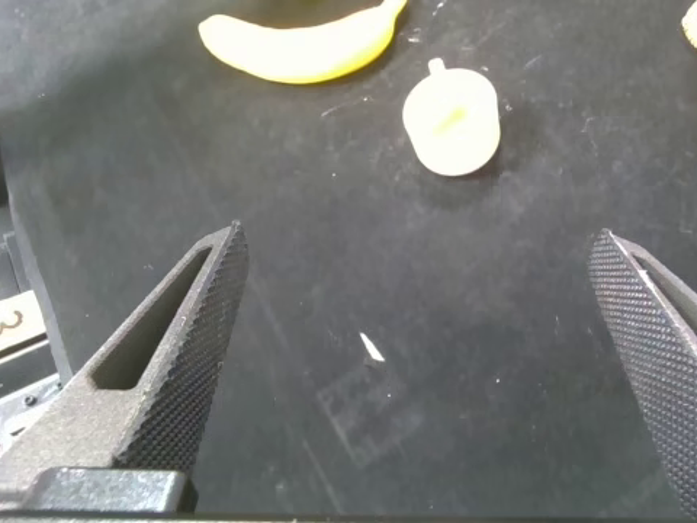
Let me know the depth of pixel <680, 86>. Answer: The camera is 265 millimetres from pixel <680, 86>.
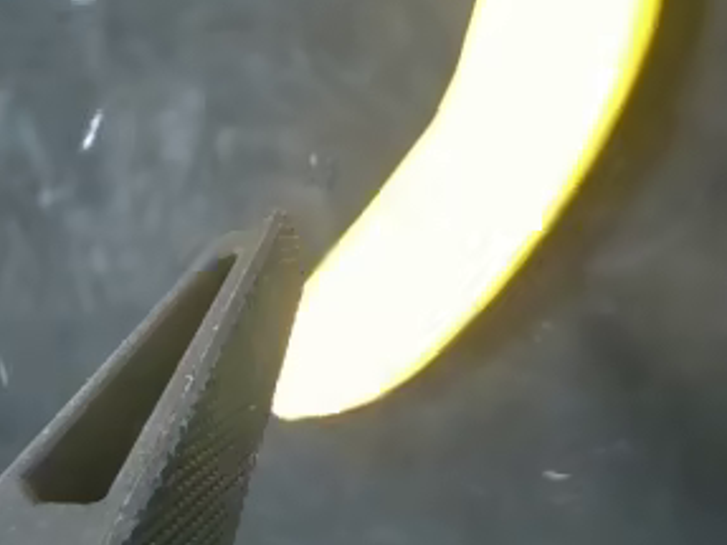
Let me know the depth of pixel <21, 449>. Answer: The camera is 296 millimetres from pixel <21, 449>.
